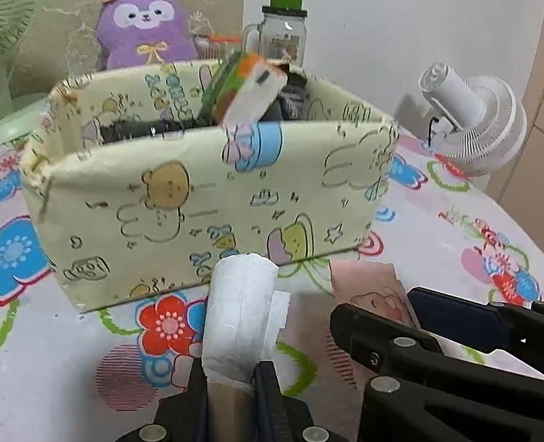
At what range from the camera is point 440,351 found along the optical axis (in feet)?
0.291

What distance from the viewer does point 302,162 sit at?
6.38 inches

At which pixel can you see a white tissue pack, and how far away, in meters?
(242, 320), 0.113 meters

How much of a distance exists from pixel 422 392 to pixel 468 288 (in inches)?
8.04

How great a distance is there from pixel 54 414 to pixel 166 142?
13.9 centimetres

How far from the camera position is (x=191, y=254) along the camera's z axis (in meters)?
0.171

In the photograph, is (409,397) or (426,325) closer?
(409,397)

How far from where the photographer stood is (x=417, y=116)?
885mm

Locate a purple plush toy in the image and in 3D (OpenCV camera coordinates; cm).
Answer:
[143,28], at (-17.2, -29.1, 41.3)

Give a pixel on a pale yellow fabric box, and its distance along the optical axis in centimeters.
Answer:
[203,193], 14.7 centimeters

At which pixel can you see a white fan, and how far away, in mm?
(474,116), 672 mm

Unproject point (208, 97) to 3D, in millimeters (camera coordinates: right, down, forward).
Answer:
(-43, -91, 233)

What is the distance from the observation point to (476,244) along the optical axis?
27.4 centimetres

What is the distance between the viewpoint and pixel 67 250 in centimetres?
13.2

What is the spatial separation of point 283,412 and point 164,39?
1.636 ft

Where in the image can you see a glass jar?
(283, 33)

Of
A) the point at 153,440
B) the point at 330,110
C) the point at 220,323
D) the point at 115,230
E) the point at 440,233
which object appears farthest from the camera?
the point at 440,233

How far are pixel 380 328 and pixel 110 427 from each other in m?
0.128

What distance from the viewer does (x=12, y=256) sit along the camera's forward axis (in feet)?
0.640

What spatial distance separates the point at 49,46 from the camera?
0.438 m

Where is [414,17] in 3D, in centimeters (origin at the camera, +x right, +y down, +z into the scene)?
(36.2, -51.8, 68.1)
